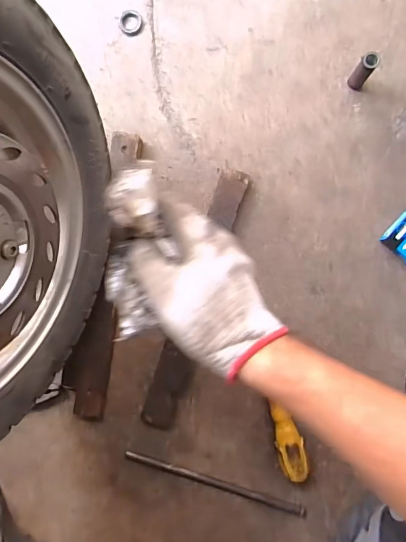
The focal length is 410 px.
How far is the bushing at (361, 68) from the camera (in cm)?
46.1
